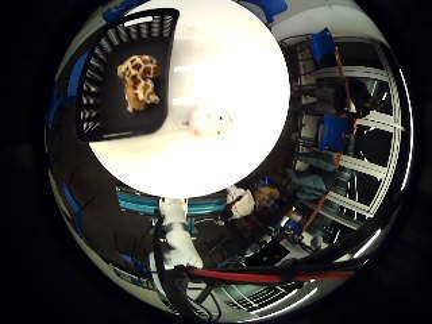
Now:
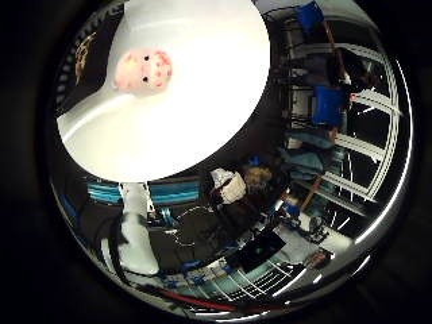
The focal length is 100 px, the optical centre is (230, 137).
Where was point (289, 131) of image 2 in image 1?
[297, 154]
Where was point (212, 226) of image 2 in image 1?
[217, 238]
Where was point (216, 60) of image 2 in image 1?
[254, 110]
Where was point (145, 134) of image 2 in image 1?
[202, 163]
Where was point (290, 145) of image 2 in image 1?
[298, 167]
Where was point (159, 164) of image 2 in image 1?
[208, 184]
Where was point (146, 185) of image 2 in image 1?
[186, 200]
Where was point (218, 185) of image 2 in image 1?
[230, 200]
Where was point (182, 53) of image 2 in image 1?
[233, 105]
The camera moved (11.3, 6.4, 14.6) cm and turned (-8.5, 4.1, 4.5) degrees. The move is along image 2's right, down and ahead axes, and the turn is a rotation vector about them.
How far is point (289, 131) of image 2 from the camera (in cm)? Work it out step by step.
Match in image 1: (297, 154)
Lens distortion: too large to triangulate
Estimated depth ~ 122.7 cm
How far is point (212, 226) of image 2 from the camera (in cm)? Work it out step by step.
Match in image 1: (217, 238)
Lens distortion: too large to triangulate
Estimated depth ~ 165.6 cm
